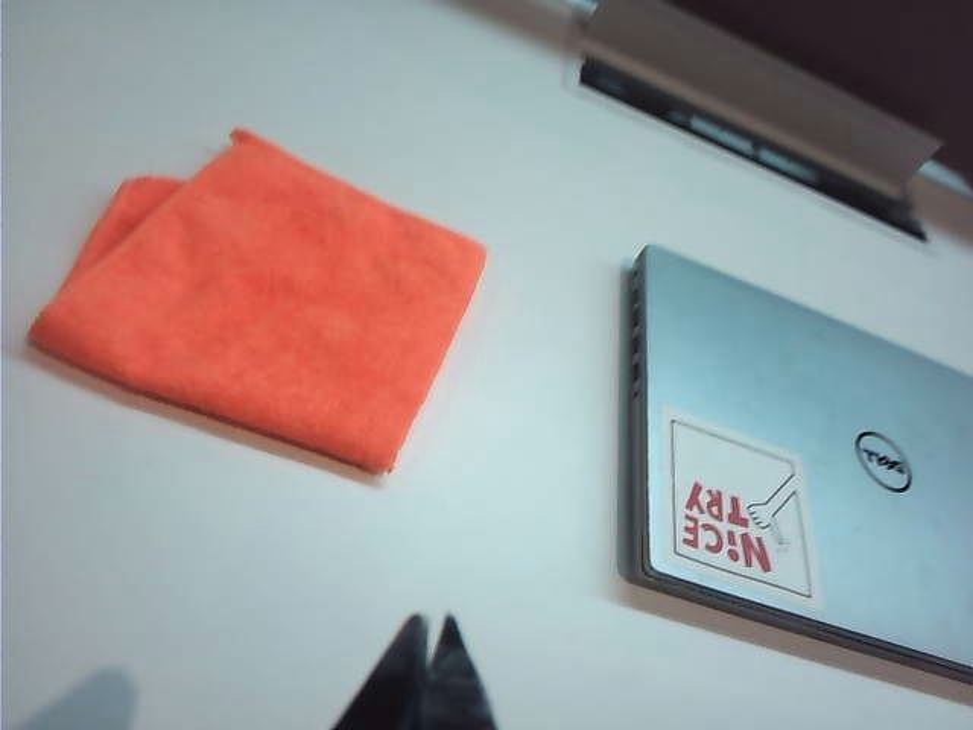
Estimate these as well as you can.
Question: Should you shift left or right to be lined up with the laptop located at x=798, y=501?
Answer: Should be right.

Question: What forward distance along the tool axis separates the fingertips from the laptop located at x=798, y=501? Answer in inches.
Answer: 8.9 inches from the fingertips.

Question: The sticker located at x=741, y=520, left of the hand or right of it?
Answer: Pretty sure it's right.

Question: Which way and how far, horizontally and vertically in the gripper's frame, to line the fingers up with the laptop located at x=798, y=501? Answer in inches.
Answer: To center the laptop located at x=798, y=501 on the tool axis, the gripper moves 6.5 inches right and 6.4 inches down.

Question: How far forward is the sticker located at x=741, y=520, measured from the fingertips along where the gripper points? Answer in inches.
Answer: 7.9 inches from the fingertips.

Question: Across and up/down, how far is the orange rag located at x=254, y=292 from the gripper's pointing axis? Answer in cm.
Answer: Move the gripper 10.7 centimeters left and 4.6 centimeters down.

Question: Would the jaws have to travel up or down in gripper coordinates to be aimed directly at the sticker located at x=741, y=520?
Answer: In the tool frame, pointing straight at the sticker located at x=741, y=520 requires the gripper to move down.

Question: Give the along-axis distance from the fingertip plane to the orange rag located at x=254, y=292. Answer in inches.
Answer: Something like 9.1 inches.

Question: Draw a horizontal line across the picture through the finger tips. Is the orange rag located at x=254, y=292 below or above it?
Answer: In the picture, the orange rag located at x=254, y=292 is above the finger tips.

